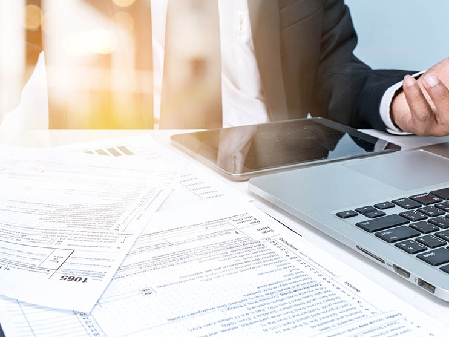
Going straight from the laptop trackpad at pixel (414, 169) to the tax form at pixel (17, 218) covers 30.5 centimetres.
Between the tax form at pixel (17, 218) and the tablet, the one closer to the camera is the tax form.
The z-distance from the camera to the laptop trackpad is 43.2 centimetres.
